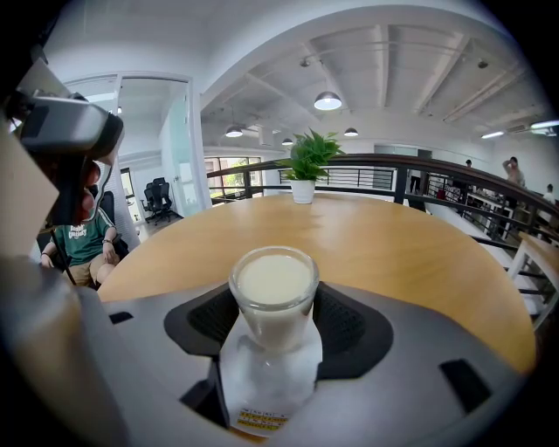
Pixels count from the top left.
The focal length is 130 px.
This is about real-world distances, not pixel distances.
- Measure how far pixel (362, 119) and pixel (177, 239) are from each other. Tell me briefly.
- ~693.1 centimeters
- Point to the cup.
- (272, 302)
